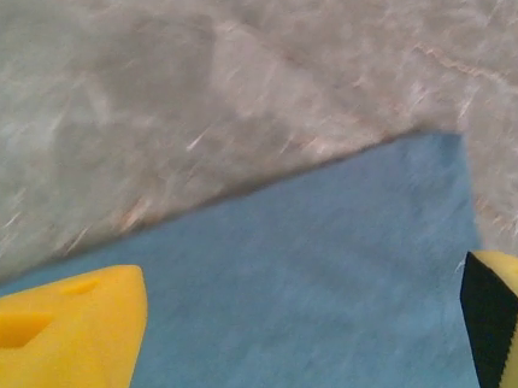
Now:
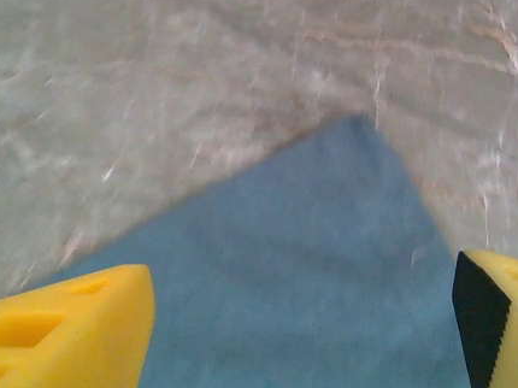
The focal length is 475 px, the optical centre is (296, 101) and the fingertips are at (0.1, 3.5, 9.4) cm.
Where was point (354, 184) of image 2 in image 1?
[425, 192]
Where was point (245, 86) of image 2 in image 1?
[350, 82]
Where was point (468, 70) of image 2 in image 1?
out of view
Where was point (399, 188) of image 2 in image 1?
[461, 203]
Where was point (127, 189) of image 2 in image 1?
[209, 164]
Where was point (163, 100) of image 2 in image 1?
[268, 77]
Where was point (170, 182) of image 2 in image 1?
[257, 164]
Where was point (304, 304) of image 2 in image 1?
[354, 296]
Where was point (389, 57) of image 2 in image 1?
[479, 85]
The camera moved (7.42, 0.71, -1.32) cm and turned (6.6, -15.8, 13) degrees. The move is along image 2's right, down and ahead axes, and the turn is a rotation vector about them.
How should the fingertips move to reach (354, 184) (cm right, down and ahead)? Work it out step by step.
In image 1: (425, 192)
Lens distortion: small
Corrected for the turn = (425, 192) rotated by (-6.6, 15.8, -13) degrees = (615, 213)
Parallax in x = 615 - 354 = 261 px
Pixels from centre = 615 - 296 = 319 px
Depth = (focal length * move right - pixels from centre * move ahead) / parallax = (475 * 7.42 - 319 * (-1.32)) / 261 = (3524.5 - (-421.08)) / 261 = 3945.58 / 261 = 15.1 cm
Right of the camera = (x - centre x) * depth / focal length = (354 - 296) * 15.1 / 475 = 1.8 cm
Down from the camera = (y - centre y) * depth / focal length = (184 - 101) * 15.1 / 475 = 2.6 cm
Offset = (right, down, depth) - fingertips = (1.8, 2.6, 15.1) - (0.1, 3.5, 9.4) = (1.7, -0.9, 5.7) cm
If I closed now, would that point be between the fingertips? no
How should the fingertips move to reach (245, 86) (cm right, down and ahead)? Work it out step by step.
In image 1: (350, 82)
Lens distortion: small
Corrected for the turn = (350, 82) rotated by (-6.6, 15.8, -13) degrees = (490, 109)
Parallax in x = 490 - 245 = 245 px
Pixels from centre = 490 - 296 = 194 px
Depth = (focal length * move right - pixels from centre * move ahead) / parallax = (475 * 7.42 - 194 * (-1.32)) / 245 = (3524.5 - (-256.08)) / 245 = 3780.58 / 245 = 15.4 cm
Right of the camera = (x - centre x) * depth / focal length = (245 - 296) * 15.4 / 475 = -1.7 cm
Down from the camera = (y - centre y) * depth / focal length = (86 - 101) * 15.4 / 475 = -0.5 cm
Offset = (right, down, depth) - fingertips = (-1.7, -0.5, 15.4) - (0.1, 3.5, 9.4) = (-1.8, -4.0, 6.0) cm
If I closed now, would that point be between the fingertips? no
